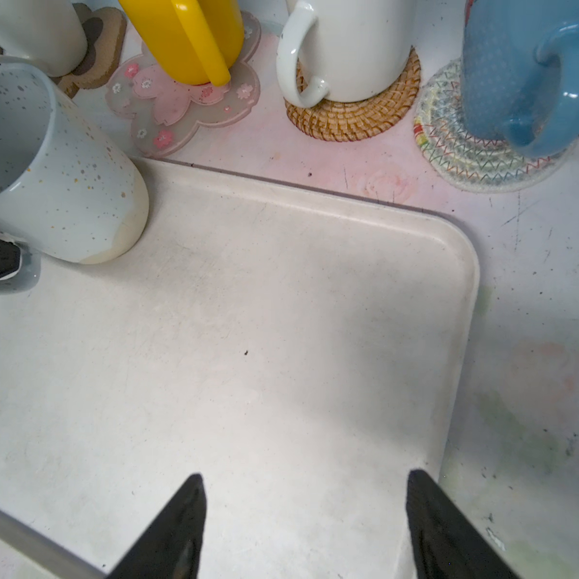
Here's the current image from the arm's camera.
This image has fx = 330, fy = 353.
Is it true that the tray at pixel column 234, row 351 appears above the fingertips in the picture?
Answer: yes
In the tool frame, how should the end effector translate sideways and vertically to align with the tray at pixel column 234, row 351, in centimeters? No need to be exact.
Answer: 5 cm left and 4 cm down
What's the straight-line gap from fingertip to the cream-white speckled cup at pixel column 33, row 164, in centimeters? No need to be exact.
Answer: roughly 21 cm
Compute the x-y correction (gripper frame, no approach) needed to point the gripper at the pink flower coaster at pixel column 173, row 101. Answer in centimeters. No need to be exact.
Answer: 12 cm left and 11 cm up
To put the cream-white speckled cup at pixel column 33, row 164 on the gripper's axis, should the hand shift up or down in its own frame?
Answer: up
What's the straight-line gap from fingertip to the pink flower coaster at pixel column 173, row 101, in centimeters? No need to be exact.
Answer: roughly 32 cm
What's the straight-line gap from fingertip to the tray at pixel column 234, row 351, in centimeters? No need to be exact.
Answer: roughly 14 cm
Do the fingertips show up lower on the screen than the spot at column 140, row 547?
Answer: no
